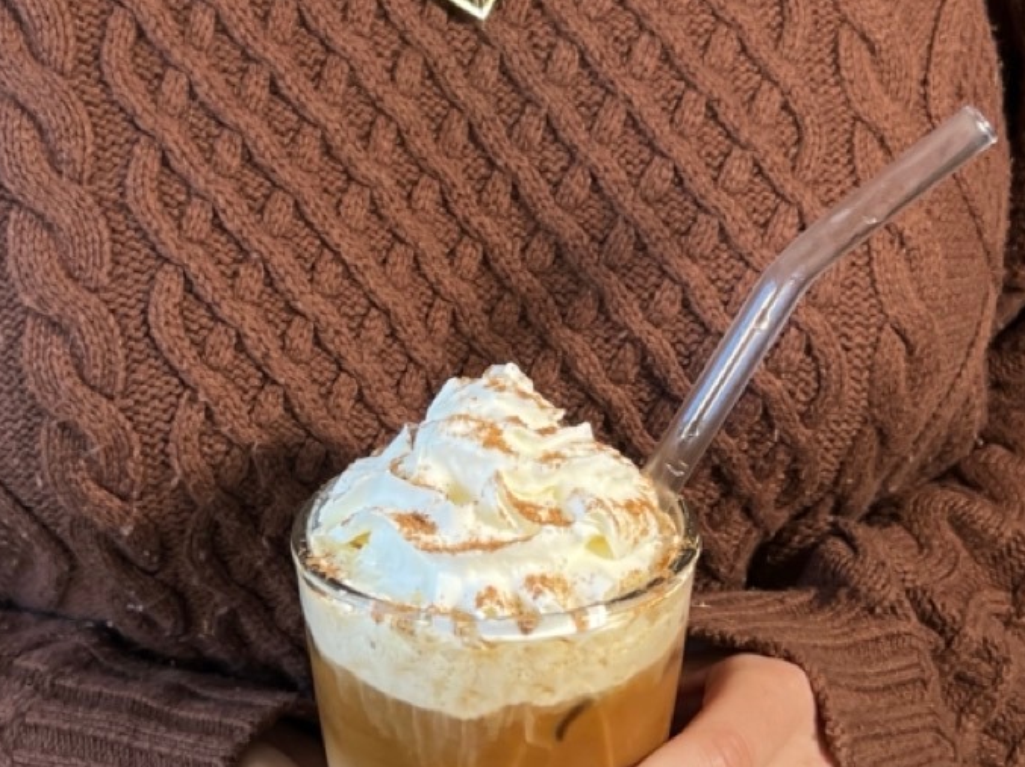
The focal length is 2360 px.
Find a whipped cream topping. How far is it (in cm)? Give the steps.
Location: (494, 510)
Edges: (318, 510), (676, 518)
Apparent size = √((676 - 318)² + (518 - 510)²) = 358 px
Real size ≈ 7.3 cm
Distance from the camera = focal length × real size / apparent size = 2360 × 7.3 / 358 = 48.1 cm
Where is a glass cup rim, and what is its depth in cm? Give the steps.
Location: (497, 624)
Edges: (300, 578), (676, 589)
Apparent size = √((676 - 300)² + (589 - 578)²) = 376 px
Real size ≈ 7.6 cm
Distance from the camera = focal length × real size / apparent size = 2360 × 7.6 / 376 = 47.7 cm
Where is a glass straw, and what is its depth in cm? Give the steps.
Location: (797, 285)
Edges: (647, 471), (968, 106)
Apparent size = √((968 - 647)² + (471 - 106)²) = 486 px
Real size ≈ 10.8 cm
Distance from the camera = focal length × real size / apparent size = 2360 × 10.8 / 486 = 52.4 cm
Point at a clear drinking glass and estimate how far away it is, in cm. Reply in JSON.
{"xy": [476, 746], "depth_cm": 49.2}
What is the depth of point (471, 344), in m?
0.575
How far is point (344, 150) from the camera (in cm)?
56.2
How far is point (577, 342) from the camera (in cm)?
57.6
